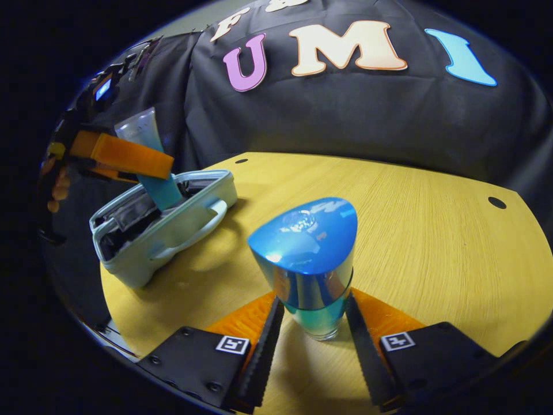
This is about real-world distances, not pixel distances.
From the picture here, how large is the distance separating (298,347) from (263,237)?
146 mm

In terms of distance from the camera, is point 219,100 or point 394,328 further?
point 219,100

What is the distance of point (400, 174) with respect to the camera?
1.318 ft

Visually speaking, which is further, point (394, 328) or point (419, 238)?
point (419, 238)

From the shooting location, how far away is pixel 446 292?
0.118 meters

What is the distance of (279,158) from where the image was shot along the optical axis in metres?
0.685

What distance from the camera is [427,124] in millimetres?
339

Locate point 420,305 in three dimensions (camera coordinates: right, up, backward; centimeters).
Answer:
(14.3, -11.8, -12.1)

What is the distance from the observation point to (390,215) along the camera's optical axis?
26.9 centimetres

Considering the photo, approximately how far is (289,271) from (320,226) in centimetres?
2.3

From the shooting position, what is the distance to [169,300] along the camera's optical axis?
0.205 metres

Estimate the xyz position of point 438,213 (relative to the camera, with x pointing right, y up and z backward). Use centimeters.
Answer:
(28.5, -0.9, -23.6)

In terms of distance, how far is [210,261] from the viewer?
0.265 meters

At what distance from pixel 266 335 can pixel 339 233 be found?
0.075 m

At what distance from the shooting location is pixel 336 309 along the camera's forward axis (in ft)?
0.281

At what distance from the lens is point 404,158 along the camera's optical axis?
0.447 m

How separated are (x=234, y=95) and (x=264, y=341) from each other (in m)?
0.925

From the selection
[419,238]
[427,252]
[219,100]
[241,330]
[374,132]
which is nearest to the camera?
[241,330]

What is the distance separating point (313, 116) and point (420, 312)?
65.1cm

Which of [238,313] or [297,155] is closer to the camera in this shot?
[238,313]

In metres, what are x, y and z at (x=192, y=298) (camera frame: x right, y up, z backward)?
(-0.122, -0.135, -0.206)

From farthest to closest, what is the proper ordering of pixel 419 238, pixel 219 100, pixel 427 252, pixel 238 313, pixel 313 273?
pixel 219 100 > pixel 419 238 > pixel 427 252 > pixel 238 313 > pixel 313 273

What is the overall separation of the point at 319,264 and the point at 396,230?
0.240 m
